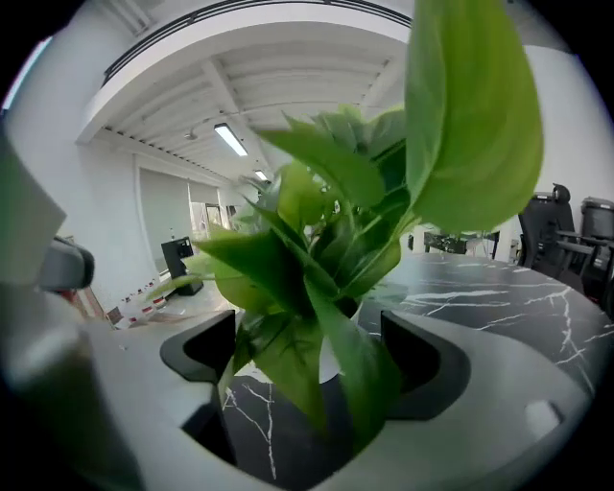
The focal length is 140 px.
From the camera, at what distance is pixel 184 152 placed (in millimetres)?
2299

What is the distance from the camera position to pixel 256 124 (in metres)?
2.081

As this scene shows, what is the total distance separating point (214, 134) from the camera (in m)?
2.051

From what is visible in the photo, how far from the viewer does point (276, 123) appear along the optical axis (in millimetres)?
2175

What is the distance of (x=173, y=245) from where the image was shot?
198.2cm

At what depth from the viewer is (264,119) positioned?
1.995 meters

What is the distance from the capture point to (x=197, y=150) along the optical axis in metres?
2.381

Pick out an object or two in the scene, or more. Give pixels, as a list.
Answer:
- white pot (331, 362)

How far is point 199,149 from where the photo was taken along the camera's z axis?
2.374 m
